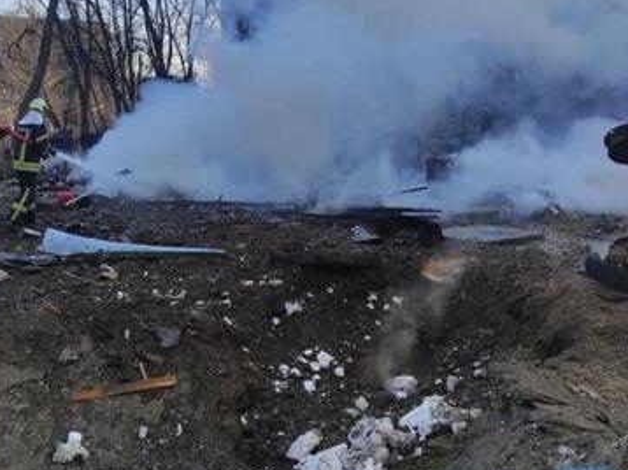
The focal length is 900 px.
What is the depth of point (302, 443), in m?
5.703
